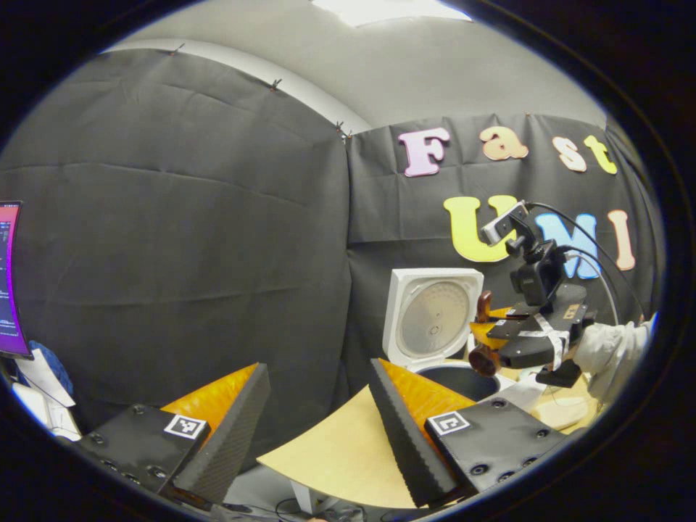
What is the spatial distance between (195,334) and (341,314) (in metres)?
0.739

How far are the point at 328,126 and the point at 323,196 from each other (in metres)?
0.621

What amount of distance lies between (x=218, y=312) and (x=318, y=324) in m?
0.500

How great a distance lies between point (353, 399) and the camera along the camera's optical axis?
0.596 metres

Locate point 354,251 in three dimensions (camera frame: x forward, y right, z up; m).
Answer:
(1.255, 0.034, 0.060)

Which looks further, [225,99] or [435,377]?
[225,99]

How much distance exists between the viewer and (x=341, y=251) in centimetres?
121.2

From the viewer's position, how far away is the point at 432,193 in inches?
42.84

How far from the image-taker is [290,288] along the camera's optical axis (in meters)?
0.918

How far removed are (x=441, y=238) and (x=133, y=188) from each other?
3.984ft

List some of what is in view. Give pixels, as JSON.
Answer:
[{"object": "pale sleeve", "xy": [610, 348]}]

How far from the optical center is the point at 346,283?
1219 mm

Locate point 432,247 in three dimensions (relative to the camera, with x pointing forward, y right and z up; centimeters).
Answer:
(104.1, 40.1, 7.1)

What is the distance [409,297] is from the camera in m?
0.489

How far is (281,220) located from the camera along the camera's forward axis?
90.0 centimetres

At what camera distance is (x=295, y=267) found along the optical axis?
37.30 inches

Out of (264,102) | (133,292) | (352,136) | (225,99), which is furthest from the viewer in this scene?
(352,136)
